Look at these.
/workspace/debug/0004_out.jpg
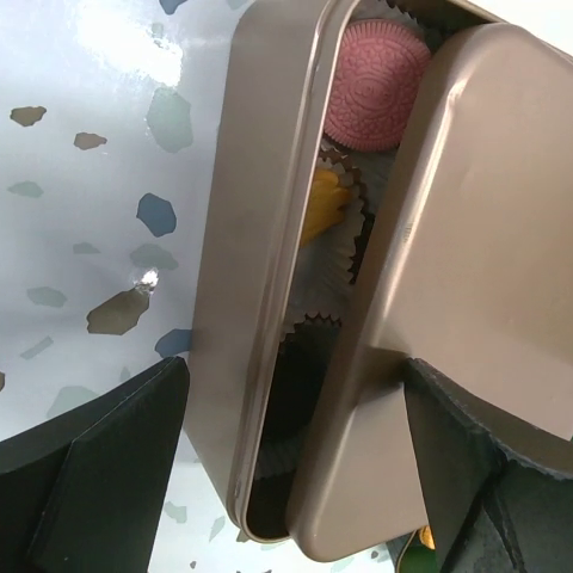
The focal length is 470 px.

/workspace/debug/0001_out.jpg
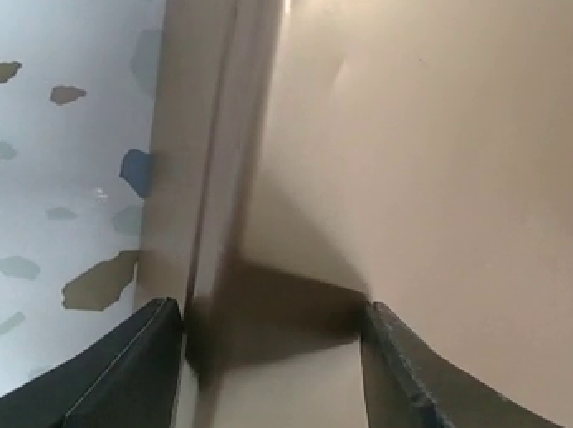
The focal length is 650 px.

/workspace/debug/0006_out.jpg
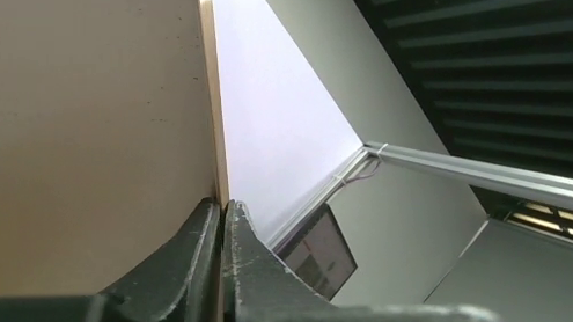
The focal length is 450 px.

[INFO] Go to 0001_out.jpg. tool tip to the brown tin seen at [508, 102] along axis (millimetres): 32
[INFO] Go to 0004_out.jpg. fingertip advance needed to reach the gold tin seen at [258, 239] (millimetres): 18
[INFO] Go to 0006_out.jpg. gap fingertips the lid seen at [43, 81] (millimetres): 75
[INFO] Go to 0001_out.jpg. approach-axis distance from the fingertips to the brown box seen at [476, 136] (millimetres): 26
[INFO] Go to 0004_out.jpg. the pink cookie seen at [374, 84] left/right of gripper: right
